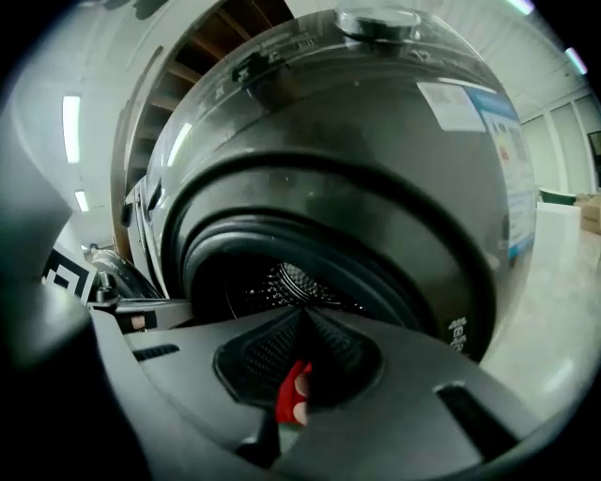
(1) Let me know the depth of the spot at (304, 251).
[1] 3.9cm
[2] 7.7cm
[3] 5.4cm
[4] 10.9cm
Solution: [4]
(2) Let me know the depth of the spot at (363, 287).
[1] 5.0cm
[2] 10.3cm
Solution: [2]
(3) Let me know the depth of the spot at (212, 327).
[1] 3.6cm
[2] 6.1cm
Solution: [2]
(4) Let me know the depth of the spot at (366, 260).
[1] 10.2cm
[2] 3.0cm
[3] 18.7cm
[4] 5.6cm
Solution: [1]
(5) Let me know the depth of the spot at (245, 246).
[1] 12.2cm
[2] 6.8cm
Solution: [1]
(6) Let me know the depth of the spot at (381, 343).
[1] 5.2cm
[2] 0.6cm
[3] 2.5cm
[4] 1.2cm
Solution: [1]
